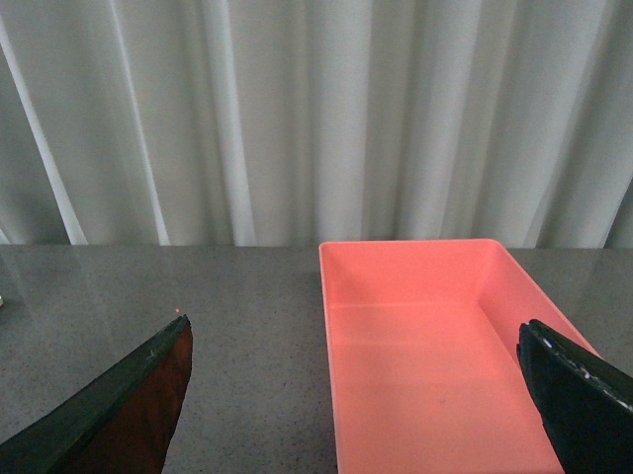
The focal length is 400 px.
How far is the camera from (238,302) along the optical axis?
1.934ft

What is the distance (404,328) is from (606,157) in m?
0.449

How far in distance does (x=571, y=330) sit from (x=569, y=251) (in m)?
0.415

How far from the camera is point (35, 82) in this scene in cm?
58.6

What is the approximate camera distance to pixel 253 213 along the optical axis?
2.293 ft

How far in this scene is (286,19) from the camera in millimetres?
568

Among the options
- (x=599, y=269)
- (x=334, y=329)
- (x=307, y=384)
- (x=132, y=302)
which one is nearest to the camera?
(x=307, y=384)

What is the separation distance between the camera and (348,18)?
54.3cm

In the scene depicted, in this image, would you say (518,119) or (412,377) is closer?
(412,377)

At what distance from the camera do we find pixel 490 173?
68.2cm

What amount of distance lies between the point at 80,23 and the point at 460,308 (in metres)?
0.696

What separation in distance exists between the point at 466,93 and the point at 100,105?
58.0 cm

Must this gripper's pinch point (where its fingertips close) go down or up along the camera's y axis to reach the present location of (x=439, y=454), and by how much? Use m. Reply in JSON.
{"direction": "down", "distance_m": 0.184}

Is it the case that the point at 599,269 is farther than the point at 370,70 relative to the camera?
Yes

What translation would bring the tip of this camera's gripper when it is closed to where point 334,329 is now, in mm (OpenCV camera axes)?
(16, 96, 433)

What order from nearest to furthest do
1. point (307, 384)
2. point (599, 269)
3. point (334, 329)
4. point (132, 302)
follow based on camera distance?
point (307, 384)
point (334, 329)
point (132, 302)
point (599, 269)

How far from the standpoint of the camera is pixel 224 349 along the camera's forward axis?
505 mm

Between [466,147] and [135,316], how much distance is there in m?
0.570

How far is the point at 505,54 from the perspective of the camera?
1.898ft

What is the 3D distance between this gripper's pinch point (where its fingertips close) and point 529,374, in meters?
0.046

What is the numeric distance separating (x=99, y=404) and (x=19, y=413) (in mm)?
481

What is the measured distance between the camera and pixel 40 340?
51.8cm

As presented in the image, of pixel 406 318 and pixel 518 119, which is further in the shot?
pixel 518 119

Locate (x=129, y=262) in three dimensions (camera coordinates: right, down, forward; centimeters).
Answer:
(-32.9, 3.6, 68.8)

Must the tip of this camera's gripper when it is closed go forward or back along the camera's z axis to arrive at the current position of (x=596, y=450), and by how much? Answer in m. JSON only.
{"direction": "back", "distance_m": 0.025}

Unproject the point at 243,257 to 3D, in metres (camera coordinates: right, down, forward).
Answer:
(-0.131, 0.027, 0.705)

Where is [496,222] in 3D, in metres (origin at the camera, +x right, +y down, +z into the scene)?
(0.329, -0.035, 0.721)
